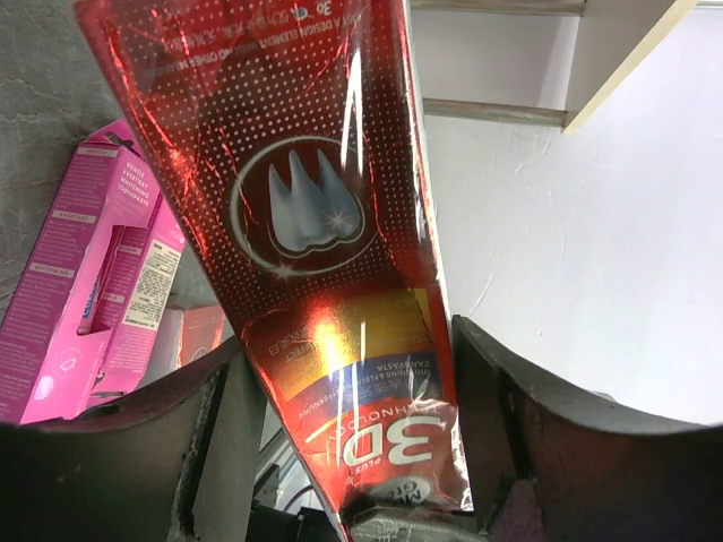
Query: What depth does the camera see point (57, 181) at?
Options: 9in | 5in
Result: 9in
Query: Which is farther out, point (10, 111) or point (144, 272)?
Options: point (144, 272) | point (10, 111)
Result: point (144, 272)
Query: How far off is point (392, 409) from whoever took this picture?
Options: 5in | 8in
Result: 5in
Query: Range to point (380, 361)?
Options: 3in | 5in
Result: 5in
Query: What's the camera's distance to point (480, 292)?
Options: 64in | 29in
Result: 29in
